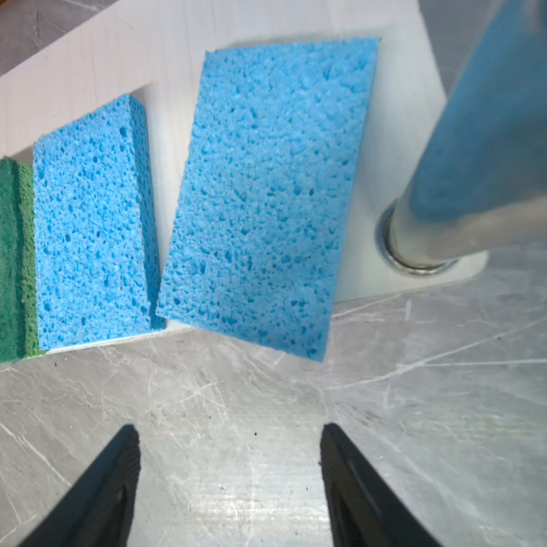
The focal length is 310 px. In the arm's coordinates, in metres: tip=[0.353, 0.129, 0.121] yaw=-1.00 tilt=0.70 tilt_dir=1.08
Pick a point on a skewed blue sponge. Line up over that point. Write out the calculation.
Skewed blue sponge: pixel (255, 244)
Going straight down, the gripper lands at: (297, 375)
Gap right in the image ≈ -0.003 m
Gap up in the image ≈ 0.065 m
Image right, in the arm's axes = (cos(yaw), sin(yaw)) = (cos(-1.00), sin(-1.00)) = (0.540, -0.841)
Image up, in the arm's axes = (-sin(yaw), cos(yaw)) = (0.841, 0.540)
Move = gap right × image right + gap up × image up = -0.003 × (0.540, -0.841) + 0.065 × (0.841, 0.540) = (0.053, 0.038) m
New position = tip + move = (0.353, 0.129) + (0.053, 0.038) = (0.406, 0.167) m
Distance to move = √(0.053² + 0.038²) = 0.065 m
Lined up before moving (within 0.02 m)? 0.065 ≥ 0.02, so no
